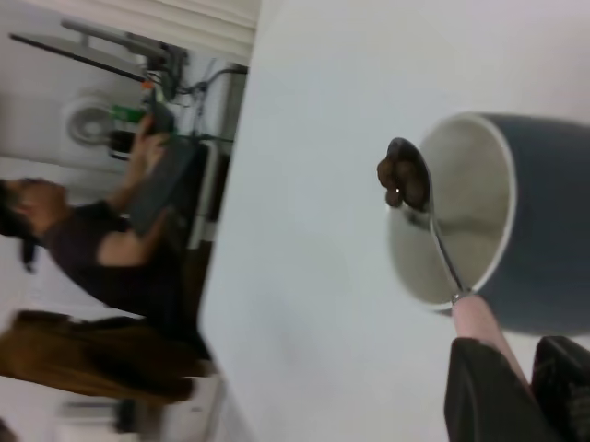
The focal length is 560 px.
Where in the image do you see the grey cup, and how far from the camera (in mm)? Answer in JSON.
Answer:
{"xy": [530, 216], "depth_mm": 187}

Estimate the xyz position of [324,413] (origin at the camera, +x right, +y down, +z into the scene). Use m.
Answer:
(0.028, 0.152, 0.455)

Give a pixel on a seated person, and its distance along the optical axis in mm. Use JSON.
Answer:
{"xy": [88, 243], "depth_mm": 1690}

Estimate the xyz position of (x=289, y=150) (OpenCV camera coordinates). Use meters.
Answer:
(0.000, -0.081, 0.601)

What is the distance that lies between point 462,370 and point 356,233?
1.113 feet

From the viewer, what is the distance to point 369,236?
0.432 m

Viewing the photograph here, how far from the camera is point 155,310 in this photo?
166.5 cm

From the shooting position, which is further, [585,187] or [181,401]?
[181,401]

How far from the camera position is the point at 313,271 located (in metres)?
0.511

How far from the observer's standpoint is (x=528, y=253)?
0.190m

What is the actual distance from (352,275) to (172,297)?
125.9 centimetres

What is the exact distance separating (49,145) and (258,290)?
2.183 metres

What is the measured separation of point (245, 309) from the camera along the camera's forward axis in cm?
66.0

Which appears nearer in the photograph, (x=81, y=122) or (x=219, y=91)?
(x=219, y=91)

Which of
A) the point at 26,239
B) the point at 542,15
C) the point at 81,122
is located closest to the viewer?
the point at 542,15

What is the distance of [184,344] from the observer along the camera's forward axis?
1762mm

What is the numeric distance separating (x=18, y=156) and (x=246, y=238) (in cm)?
215.5

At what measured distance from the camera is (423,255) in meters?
0.231

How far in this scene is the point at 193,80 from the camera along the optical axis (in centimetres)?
143.1
